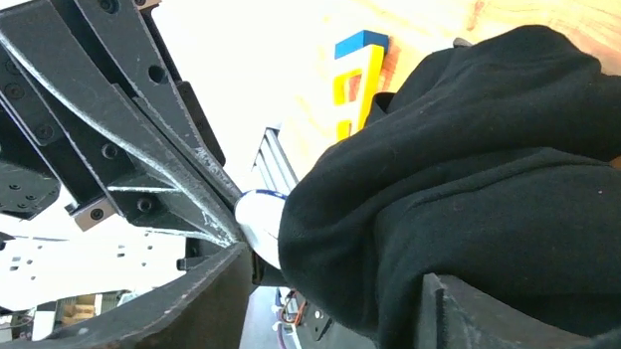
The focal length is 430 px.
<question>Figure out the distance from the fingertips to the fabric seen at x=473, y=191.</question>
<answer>5.4 cm in a straight line.</answer>
